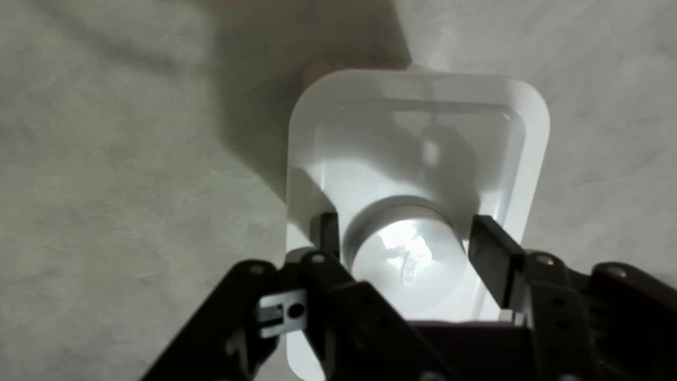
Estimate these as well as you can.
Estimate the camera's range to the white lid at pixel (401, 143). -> about 17.1 cm
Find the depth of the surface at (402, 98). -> about 16.3 cm
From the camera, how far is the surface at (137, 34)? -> about 27.4 cm
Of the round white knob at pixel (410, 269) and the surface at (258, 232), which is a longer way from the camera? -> the surface at (258, 232)
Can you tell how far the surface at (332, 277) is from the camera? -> about 11.2 cm
